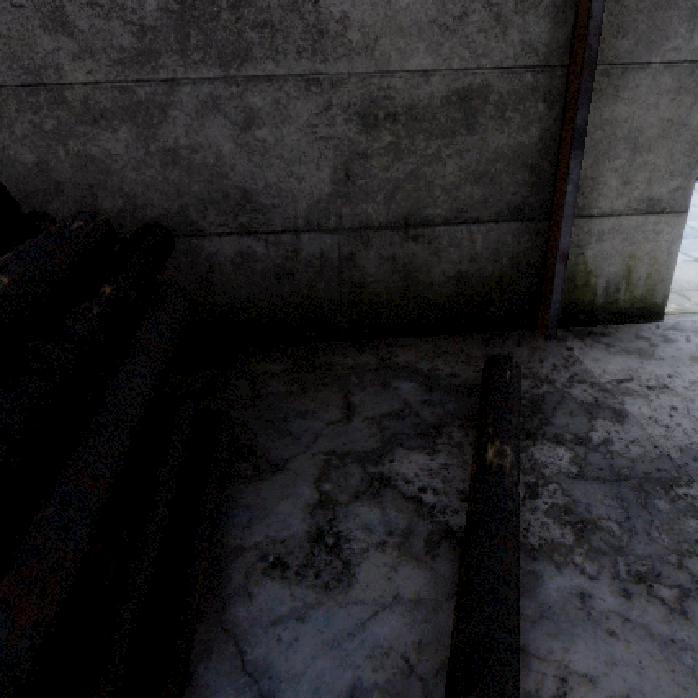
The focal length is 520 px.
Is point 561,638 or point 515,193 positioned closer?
point 561,638

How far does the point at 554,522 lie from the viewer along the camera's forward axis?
3.27 m

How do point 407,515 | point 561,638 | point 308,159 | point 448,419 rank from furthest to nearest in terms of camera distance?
point 308,159, point 448,419, point 407,515, point 561,638

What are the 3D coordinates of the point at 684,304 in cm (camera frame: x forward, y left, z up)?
(611, -395, 54)

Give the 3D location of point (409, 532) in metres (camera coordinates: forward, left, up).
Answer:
(3.25, -0.36, -1.08)

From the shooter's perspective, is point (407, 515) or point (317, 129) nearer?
point (407, 515)

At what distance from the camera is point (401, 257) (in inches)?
196

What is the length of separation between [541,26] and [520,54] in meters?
0.26

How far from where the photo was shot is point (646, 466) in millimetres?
3657

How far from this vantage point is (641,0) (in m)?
4.03

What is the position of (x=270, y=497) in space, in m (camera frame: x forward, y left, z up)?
(3.53, 0.51, -0.95)

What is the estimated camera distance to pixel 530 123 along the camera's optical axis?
445 cm

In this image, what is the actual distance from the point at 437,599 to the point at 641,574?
113 centimetres

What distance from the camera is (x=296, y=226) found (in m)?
4.76

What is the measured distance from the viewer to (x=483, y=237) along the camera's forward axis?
4933 mm

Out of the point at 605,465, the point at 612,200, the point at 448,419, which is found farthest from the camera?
the point at 612,200

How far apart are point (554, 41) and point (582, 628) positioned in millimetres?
4226

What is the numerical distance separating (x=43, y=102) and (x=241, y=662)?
429 centimetres

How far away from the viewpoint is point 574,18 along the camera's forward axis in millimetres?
4055

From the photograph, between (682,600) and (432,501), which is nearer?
(682,600)

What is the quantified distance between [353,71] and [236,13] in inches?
40.1

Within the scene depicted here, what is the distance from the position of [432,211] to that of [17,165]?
3.64 m

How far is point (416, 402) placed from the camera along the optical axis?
4.40m
